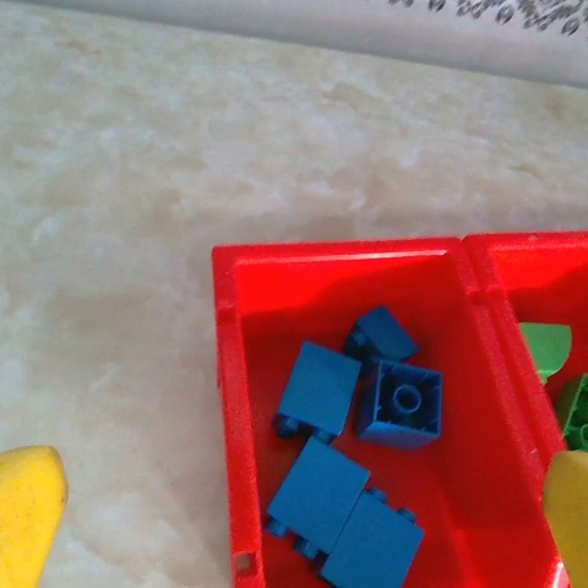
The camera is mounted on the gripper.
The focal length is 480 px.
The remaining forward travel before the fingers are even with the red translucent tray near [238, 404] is seven centimetres.
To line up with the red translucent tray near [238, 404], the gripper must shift left.
